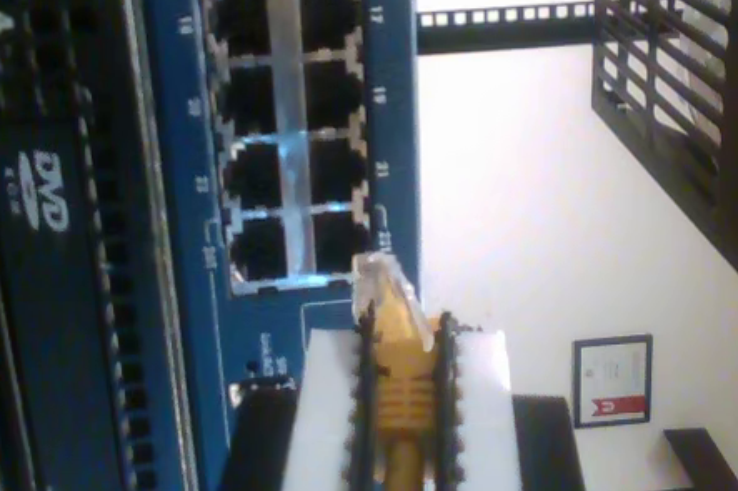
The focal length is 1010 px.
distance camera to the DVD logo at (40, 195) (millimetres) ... 161
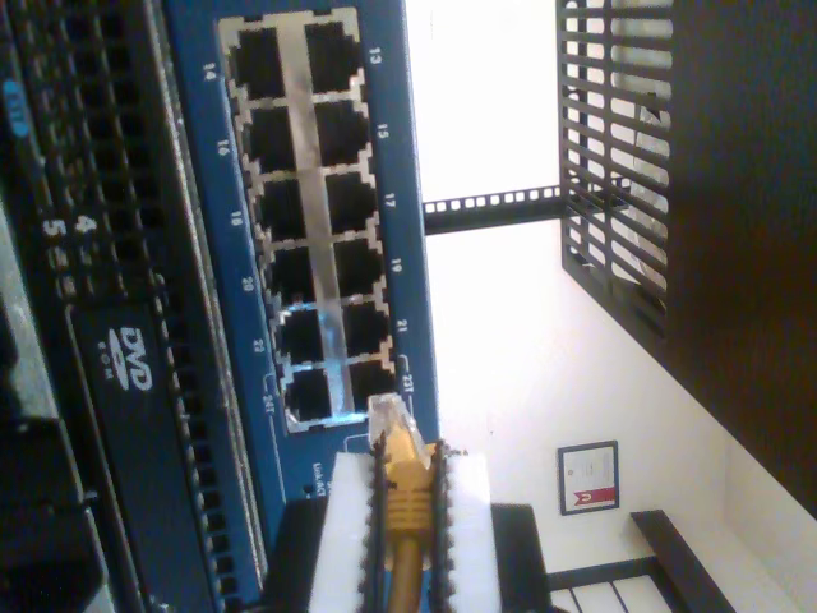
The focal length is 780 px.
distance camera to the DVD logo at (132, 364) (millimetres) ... 153
